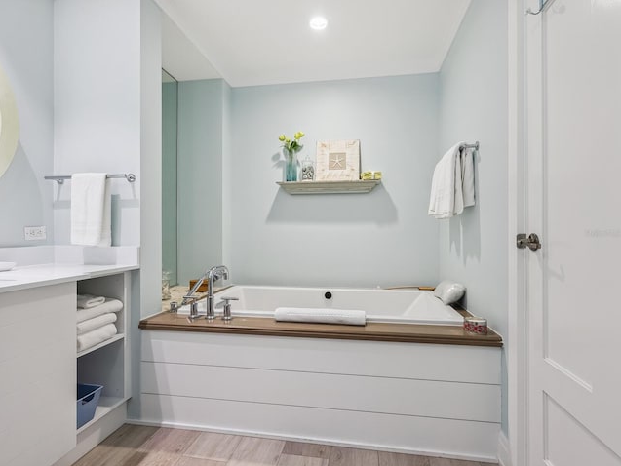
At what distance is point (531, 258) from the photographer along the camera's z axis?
54.1 inches

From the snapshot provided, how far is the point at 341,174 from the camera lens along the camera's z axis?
2870mm

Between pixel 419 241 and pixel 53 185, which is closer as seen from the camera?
pixel 53 185

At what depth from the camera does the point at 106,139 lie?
6.37 feet

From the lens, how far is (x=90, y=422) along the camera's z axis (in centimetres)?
162

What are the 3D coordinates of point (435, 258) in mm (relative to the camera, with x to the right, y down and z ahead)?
(1054, 218, 2859)

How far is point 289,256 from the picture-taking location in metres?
3.04

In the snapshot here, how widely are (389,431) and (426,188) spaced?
1890 millimetres

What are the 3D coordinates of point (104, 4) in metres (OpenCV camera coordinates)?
(-1.18, -1.31, 1.93)

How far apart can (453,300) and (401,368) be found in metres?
0.71

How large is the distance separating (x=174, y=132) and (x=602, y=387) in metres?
3.15

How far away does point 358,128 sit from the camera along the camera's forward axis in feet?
9.65

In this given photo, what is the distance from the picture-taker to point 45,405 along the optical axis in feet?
4.46

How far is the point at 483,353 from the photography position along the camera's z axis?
1614mm

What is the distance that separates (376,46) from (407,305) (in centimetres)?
199

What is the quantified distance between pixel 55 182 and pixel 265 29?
1674 millimetres

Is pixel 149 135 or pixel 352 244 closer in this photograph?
pixel 149 135

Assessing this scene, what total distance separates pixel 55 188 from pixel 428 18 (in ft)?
8.45

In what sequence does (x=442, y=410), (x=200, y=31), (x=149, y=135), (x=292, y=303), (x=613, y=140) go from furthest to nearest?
1. (x=292, y=303)
2. (x=200, y=31)
3. (x=149, y=135)
4. (x=442, y=410)
5. (x=613, y=140)

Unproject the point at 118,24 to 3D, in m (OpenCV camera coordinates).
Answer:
(-1.09, -1.18, 1.92)

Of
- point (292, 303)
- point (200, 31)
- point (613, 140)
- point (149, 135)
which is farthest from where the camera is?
point (292, 303)

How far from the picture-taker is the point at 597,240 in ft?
3.32

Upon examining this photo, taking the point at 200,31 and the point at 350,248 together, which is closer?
the point at 200,31
